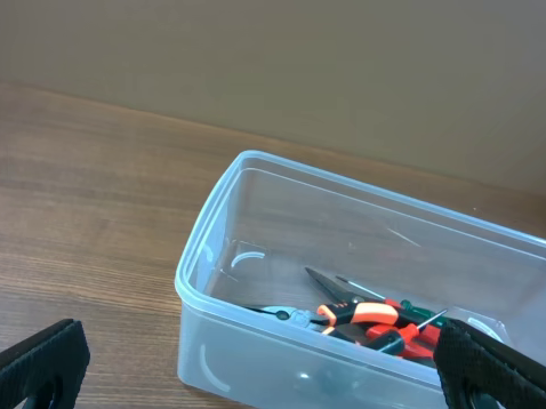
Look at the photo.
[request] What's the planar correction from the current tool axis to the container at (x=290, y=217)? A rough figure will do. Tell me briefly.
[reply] Shift 2 cm right and 10 cm down.
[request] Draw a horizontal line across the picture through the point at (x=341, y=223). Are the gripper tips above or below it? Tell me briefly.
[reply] The gripper tips appear below the point at (x=341, y=223) in the picture.
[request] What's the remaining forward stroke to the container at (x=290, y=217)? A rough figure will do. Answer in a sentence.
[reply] The fingertips would draw level with the container after a forward move of 26 cm.
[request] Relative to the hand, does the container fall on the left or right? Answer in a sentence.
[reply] In this image, the container sits on the gripper's right.
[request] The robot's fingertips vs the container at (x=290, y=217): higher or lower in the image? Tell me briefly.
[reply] In the image, the robot's fingertips appear lower than the container at (x=290, y=217).
